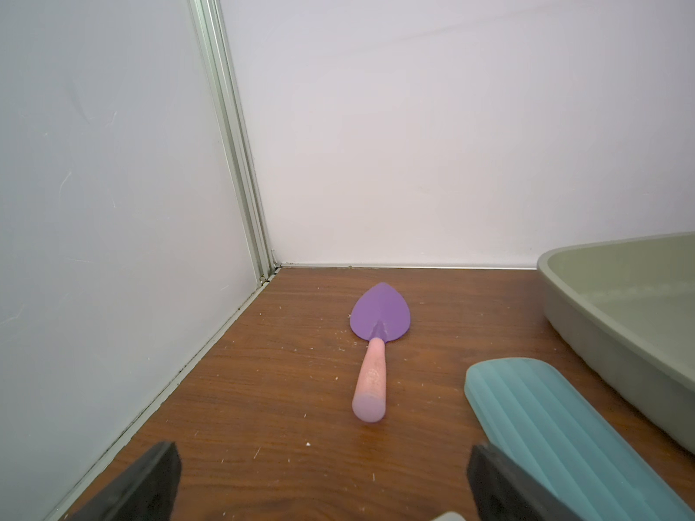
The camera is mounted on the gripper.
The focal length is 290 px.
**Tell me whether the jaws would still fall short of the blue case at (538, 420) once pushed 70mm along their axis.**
yes

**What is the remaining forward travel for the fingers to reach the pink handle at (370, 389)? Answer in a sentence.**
The forward distance from the fingertips along the gripper's axis to the pink handle at (370, 389) is 10.7cm.

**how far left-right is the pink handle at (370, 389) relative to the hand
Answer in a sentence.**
Laterally, the pink handle at (370, 389) lies away from the gripper tips by 3.8cm right.

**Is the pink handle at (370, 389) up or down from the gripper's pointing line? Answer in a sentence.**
In the gripper's own frame, the vertical direction toward the pink handle at (370, 389) is down.

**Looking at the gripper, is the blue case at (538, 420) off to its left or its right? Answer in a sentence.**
In this image, the blue case at (538, 420) sits on the gripper's right.

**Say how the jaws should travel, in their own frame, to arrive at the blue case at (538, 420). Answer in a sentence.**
Using the gripper's own axes, the move from the fingertips to the blue case at (538, 420) is 16.2cm right, 10.2cm down and 8.8cm forward.

